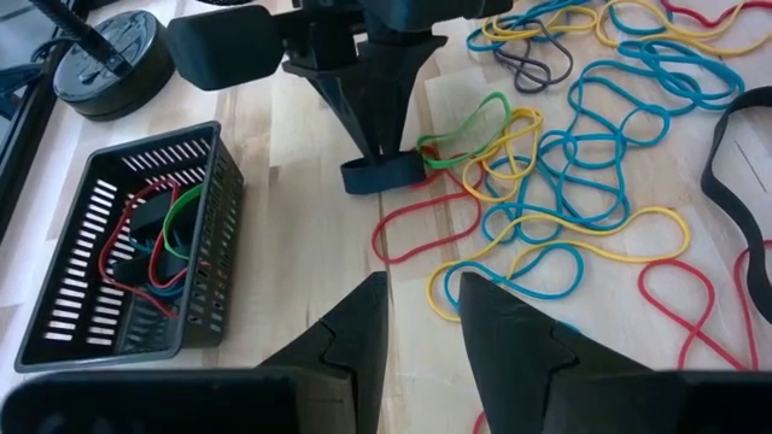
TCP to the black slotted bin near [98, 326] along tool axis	12 cm.
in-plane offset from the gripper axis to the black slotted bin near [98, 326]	Left 21 cm / down 10 cm.
